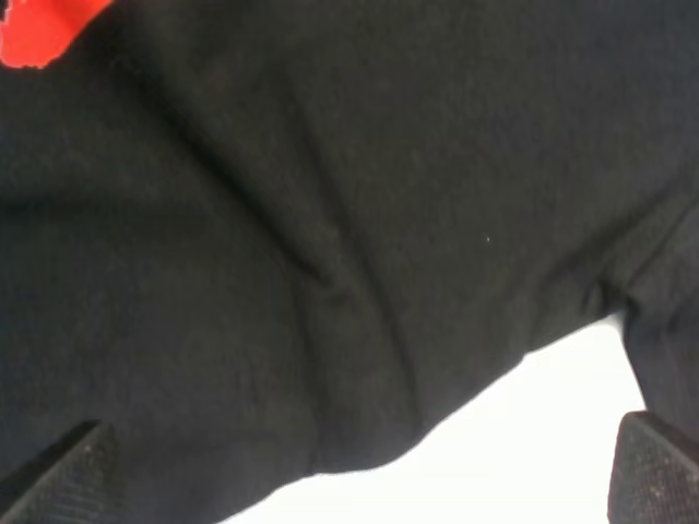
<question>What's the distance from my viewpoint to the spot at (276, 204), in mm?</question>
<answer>The distance between the lens and the spot at (276, 204) is 161 mm.</answer>
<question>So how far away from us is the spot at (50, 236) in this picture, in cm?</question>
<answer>The camera is separated from the spot at (50, 236) by 15.8 cm.</answer>
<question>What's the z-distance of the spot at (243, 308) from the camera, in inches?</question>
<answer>In camera coordinates, the spot at (243, 308) has a depth of 6.6 in.</answer>
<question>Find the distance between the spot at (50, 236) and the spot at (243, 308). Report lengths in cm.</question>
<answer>The straight-line distance between the spot at (50, 236) and the spot at (243, 308) is 4.8 cm.</answer>
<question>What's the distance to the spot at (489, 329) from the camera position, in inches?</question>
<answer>From the viewpoint of this photo, the spot at (489, 329) is 7.2 in away.</answer>
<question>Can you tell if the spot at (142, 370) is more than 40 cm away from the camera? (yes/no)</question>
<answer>No</answer>
